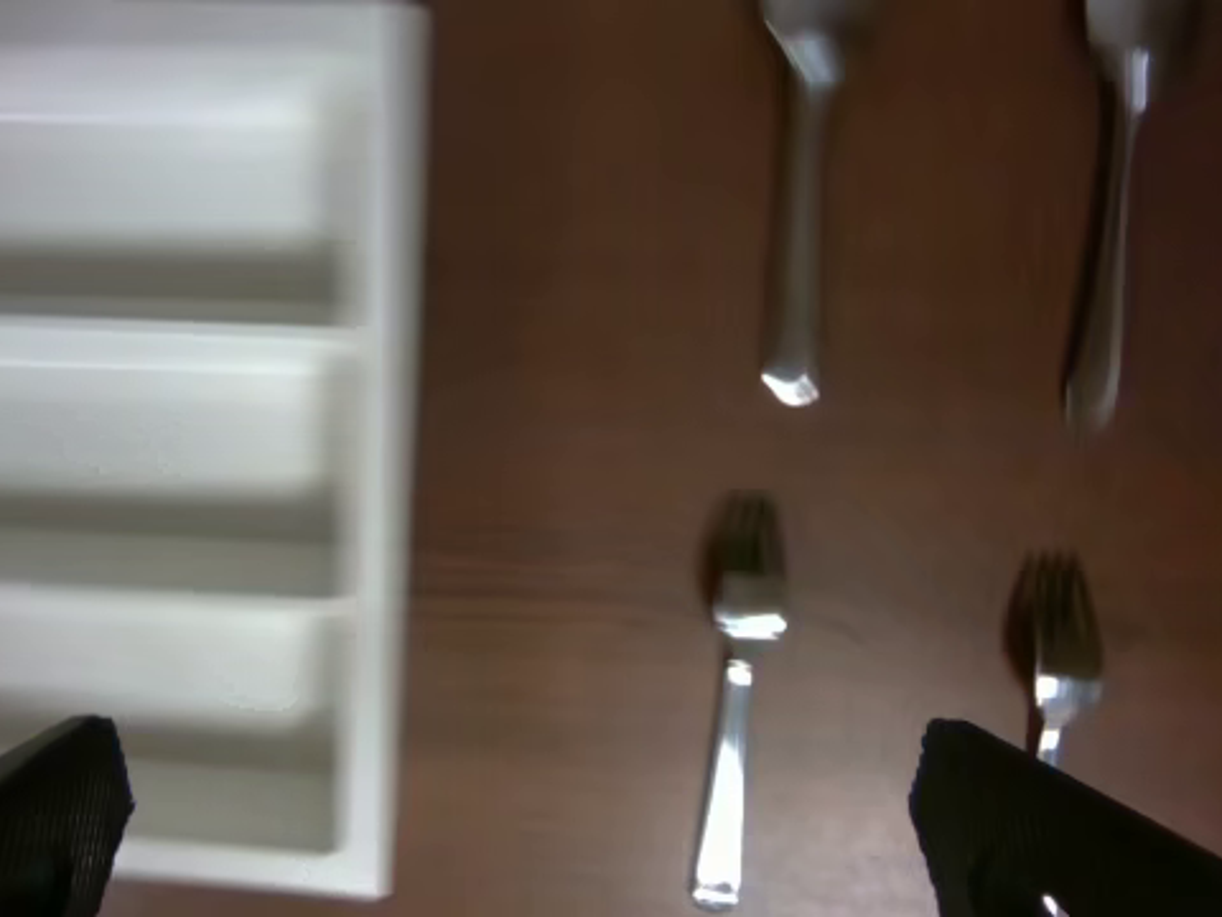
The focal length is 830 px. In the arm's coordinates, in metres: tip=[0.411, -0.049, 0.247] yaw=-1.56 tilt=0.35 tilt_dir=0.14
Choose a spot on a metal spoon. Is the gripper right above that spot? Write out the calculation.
Metal spoon: pixel (1144, 47)
Going straight down, the gripper lands at: (542, 488)
Error right in the image ≈ 0.226 m
Error up in the image ≈ 0.174 m
Image right, in the arm's axes = (cos(yaw), sin(yaw)) = (cos(-1.56), sin(-1.56)) = (0.011, -1.000)
Image up, in the arm's axes = (-sin(yaw), cos(yaw)) = (1.000, 0.011)
Move = error right * image right + error up * image up = 0.226 * (0.011, -1.000) + 0.174 * (1.000, 0.011) = (0.176, -0.224) m
Target = tip + move = (0.411, -0.049) + (0.176, -0.224) = (0.587, -0.273) m
Length of the move = sqrt(0.176^2 + (-0.224)^2) = 0.285 m
Lined up (within 0.02 m)? 0.285 >= 0.02, so no
